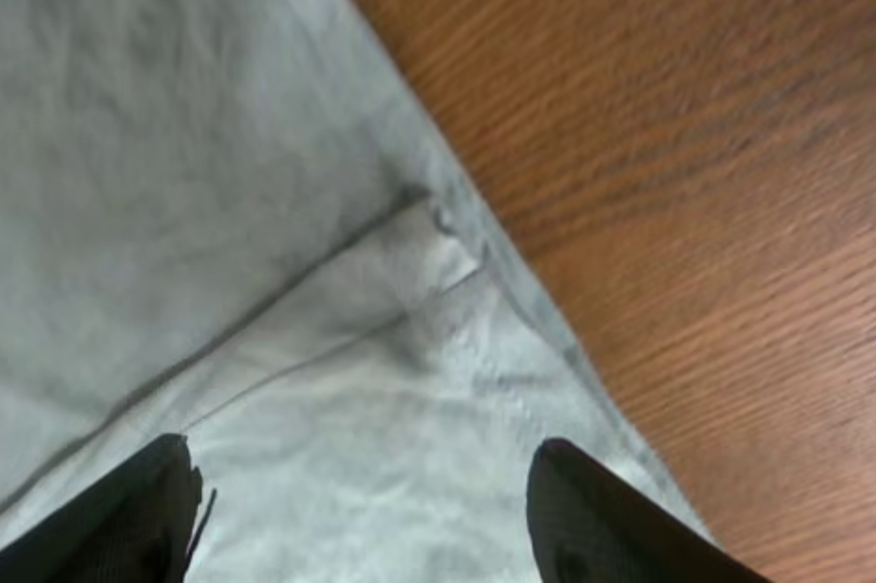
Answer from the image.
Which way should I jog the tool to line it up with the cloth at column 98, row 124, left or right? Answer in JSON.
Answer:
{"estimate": "left"}
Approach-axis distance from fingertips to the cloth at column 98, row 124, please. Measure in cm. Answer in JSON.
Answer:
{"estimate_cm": 11.3}
